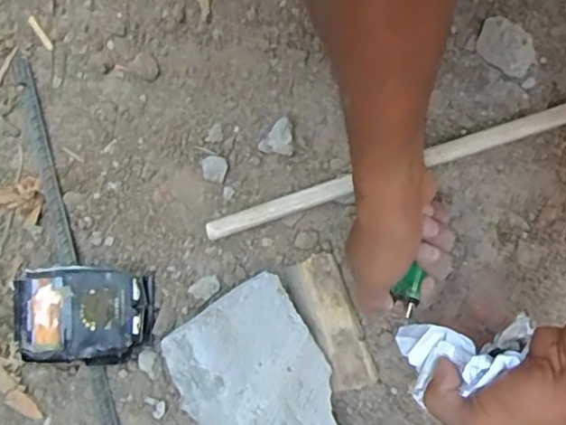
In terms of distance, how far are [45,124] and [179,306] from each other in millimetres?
211

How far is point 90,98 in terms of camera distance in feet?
1.83

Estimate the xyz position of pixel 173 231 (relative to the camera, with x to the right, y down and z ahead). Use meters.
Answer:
(-0.098, 0.017, 0.531)

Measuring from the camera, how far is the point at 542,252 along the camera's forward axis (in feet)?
1.71

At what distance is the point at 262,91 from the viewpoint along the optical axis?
1.814 ft

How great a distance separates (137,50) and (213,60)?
74mm

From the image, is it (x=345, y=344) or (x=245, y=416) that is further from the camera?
(x=345, y=344)

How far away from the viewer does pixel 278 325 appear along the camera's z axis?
1.556ft

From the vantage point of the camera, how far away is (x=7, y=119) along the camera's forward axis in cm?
55.2

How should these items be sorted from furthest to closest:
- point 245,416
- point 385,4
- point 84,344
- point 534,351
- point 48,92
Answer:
point 48,92, point 84,344, point 245,416, point 534,351, point 385,4

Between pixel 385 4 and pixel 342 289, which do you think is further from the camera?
pixel 342 289

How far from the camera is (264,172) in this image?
53.8cm

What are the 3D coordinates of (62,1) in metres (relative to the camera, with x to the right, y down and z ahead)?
(-0.214, -0.205, 0.573)

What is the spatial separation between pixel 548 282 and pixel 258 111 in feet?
0.98

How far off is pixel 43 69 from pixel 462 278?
1.420 feet

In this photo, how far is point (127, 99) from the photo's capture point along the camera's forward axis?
556 mm

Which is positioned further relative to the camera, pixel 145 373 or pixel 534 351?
pixel 145 373

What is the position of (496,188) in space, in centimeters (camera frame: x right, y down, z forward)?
(19.1, -2.1, 52.8)

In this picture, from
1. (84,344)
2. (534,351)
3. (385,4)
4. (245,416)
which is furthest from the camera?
(84,344)

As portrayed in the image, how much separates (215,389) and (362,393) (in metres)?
0.14

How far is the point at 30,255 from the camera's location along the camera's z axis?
534 millimetres

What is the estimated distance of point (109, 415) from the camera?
49.6 cm

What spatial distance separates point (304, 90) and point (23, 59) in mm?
268
